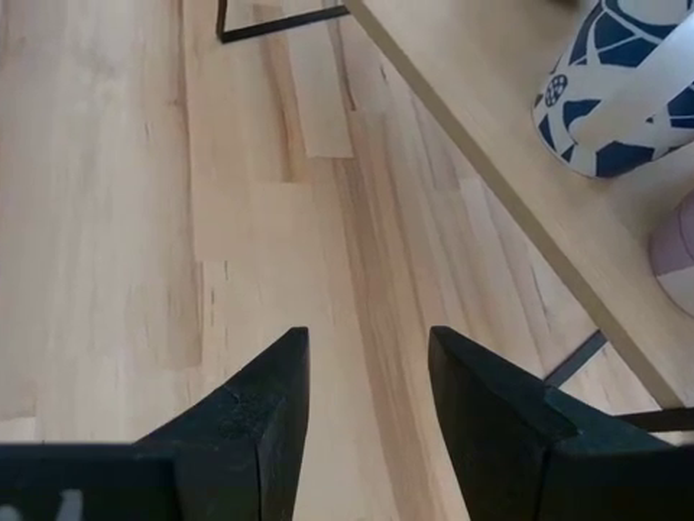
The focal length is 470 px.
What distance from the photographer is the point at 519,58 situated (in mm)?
284

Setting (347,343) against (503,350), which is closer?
(347,343)

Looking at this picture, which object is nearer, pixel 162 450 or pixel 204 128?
pixel 162 450

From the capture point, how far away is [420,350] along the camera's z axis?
348mm

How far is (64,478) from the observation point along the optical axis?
0.034 metres

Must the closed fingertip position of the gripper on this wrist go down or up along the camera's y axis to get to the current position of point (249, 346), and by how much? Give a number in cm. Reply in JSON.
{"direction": "down", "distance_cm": 3.8}

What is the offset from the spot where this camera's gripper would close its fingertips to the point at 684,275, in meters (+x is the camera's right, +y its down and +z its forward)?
(0.150, -0.012, 0.112)

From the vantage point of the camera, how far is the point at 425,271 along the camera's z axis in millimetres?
378

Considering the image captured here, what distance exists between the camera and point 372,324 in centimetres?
34.5

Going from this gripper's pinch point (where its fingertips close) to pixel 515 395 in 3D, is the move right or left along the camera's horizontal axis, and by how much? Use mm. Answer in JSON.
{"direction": "right", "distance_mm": 19}

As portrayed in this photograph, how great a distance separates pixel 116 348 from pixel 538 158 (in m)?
0.270

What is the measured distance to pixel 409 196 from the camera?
1.328ft

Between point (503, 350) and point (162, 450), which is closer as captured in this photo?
point (162, 450)

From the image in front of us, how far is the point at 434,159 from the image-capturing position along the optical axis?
430 mm

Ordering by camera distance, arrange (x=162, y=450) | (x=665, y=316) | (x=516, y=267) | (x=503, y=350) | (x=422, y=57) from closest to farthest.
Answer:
(x=162, y=450)
(x=665, y=316)
(x=422, y=57)
(x=503, y=350)
(x=516, y=267)

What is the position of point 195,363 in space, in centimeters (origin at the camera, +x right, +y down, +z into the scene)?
(-9.7, 6.6, 29.6)

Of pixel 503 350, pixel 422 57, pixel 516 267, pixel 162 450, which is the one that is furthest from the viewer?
pixel 516 267

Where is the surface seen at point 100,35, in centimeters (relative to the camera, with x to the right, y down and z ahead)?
(-20.4, -18.6, 37.9)

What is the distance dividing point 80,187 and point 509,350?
13.45 inches

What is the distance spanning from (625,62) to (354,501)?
0.904 feet

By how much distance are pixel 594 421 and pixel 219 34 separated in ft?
1.434

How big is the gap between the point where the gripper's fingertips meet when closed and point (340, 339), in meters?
0.227

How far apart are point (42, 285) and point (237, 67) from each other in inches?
9.49

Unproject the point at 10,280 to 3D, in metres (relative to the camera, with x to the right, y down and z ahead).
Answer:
(-0.209, 0.012, 0.282)

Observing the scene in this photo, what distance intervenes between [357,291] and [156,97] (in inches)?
8.77

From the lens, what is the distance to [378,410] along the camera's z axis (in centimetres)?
32.0

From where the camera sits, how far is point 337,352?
12.92 inches
